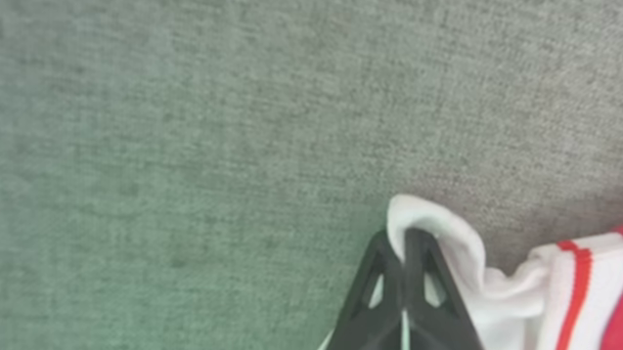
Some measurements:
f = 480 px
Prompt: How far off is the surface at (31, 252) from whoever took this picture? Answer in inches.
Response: 3.7 inches

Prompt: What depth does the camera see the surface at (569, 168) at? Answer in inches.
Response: 3.8 inches

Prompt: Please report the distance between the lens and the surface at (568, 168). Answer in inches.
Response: 3.8 inches

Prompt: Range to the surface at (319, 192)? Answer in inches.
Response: 3.7 inches

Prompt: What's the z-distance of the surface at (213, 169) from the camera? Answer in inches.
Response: 3.6 inches

